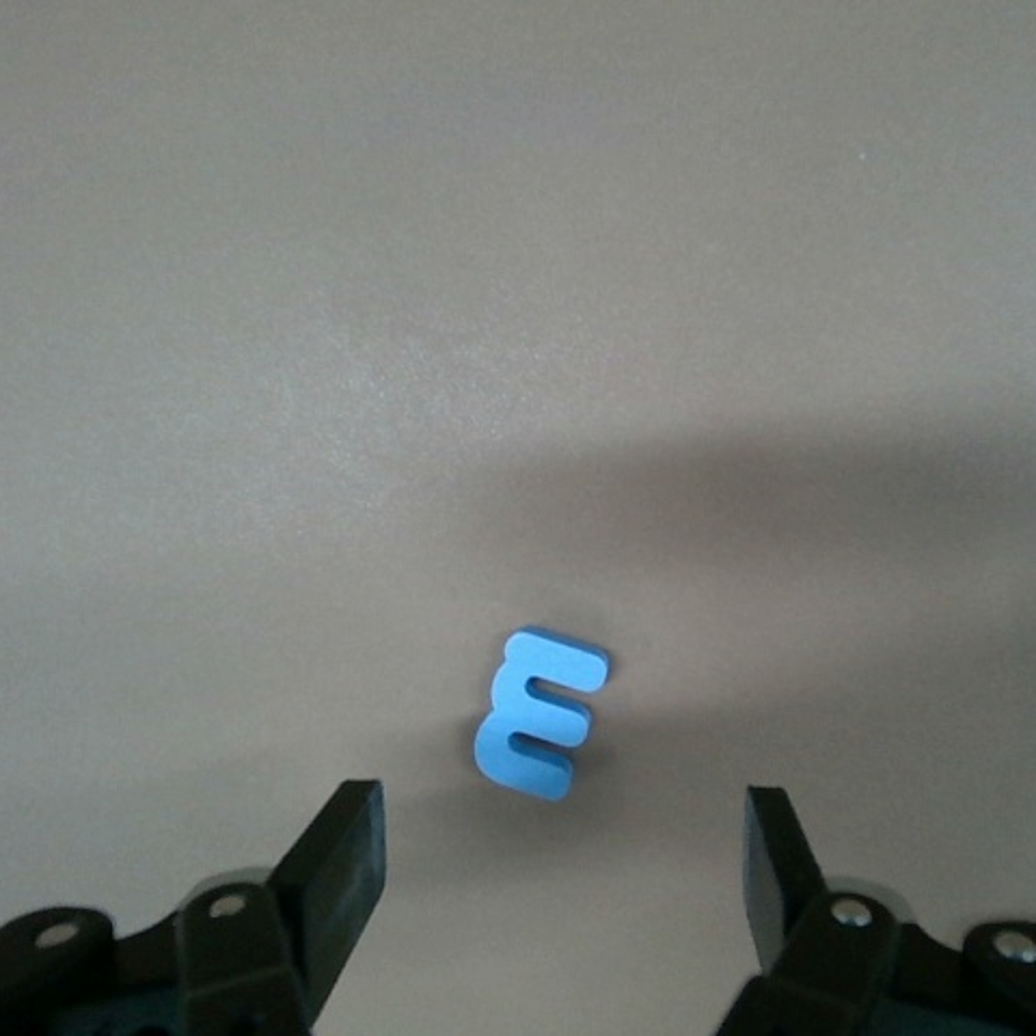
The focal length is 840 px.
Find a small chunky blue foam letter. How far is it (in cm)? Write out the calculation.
Pixel: (538, 657)
Opposite edges: (513, 786), (564, 637)
Size in pixels = √((564 − 513)² + (786 − 637)²) = 157 px
Physical size ≈ 3.7 cm
Distance from the camera = focal length × physical size / size in pixels = 840 × 3.7 / 157 = 19.8 cm
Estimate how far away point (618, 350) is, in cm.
19.3
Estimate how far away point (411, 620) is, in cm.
20.0
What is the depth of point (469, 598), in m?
0.20
